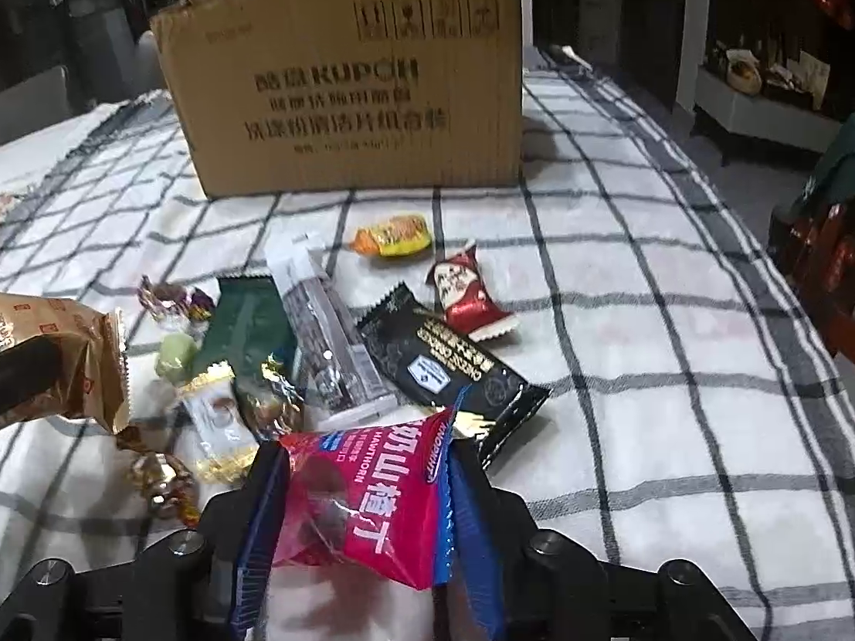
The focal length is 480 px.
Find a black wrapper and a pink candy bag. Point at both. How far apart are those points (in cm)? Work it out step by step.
Black wrapper: pixel (455, 372), depth: about 18.8 cm
Pink candy bag: pixel (366, 511), depth: about 10.7 cm
Difference in the image plane: about 4.4 cm
Depth difference = 18.8 - 10.7 = 8.1 cm
Distance = sqrt(difference in the image plane^2 + depth difference^2) = sqrt(4.4^2 + 8.1^2) = 9.2 cm
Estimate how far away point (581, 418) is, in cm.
17.7
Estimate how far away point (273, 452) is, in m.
0.113
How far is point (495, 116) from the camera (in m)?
0.267
